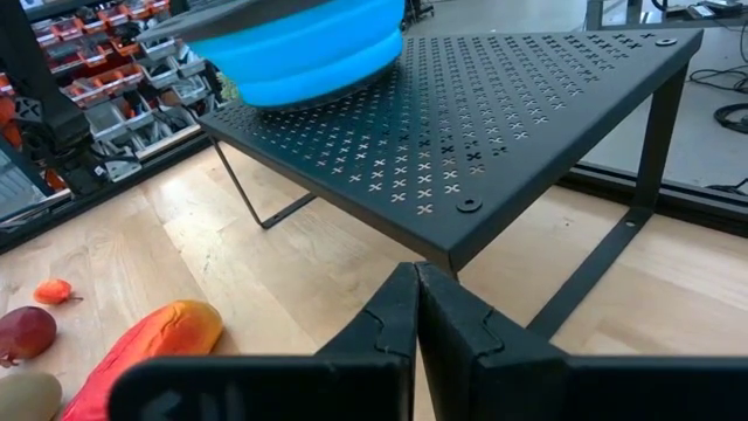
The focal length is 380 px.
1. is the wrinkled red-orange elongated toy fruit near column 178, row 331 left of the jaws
Yes.
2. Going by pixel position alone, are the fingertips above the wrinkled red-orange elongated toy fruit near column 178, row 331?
Yes.
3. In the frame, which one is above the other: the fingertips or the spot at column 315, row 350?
The fingertips appear above the spot at column 315, row 350 in the frame.
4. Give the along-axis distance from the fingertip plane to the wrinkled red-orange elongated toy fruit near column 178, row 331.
12.3 cm forward.
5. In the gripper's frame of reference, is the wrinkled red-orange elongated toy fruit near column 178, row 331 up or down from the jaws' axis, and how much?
Just 11.7 cm down.
